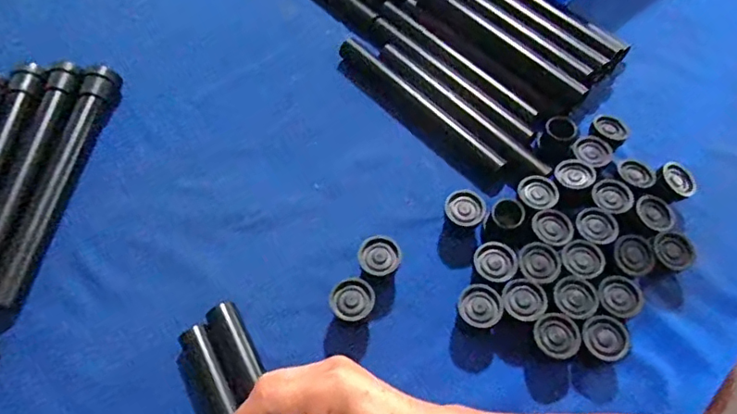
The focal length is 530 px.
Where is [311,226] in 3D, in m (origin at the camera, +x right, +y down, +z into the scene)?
(-0.052, 0.018, 0.494)

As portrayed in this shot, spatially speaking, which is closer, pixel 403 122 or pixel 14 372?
pixel 14 372

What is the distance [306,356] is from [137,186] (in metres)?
0.23

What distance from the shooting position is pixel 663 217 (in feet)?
1.49

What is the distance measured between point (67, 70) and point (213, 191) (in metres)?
0.20

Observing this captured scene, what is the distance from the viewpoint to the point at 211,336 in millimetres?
420

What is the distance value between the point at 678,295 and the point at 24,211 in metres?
0.58

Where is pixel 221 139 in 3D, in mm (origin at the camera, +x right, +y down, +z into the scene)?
(-147, -68, 540)

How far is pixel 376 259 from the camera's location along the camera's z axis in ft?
1.44

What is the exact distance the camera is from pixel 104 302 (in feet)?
1.48

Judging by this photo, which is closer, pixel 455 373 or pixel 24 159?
pixel 455 373

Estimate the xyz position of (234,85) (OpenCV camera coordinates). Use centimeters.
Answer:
(-14.1, -12.8, 56.9)

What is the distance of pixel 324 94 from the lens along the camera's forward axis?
1.842 ft

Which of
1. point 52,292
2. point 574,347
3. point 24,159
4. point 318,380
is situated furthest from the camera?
point 24,159

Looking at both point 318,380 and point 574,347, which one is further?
point 574,347

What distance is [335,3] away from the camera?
619 millimetres

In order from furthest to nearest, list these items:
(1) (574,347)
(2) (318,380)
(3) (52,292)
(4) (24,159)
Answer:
(4) (24,159) → (3) (52,292) → (1) (574,347) → (2) (318,380)

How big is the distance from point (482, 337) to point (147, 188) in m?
0.34

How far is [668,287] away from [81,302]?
0.50 metres

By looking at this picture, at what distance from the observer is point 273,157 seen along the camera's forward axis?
0.53 meters

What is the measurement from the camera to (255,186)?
0.51 meters

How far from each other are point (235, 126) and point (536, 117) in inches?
11.89

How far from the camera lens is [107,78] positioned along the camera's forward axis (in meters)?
0.54
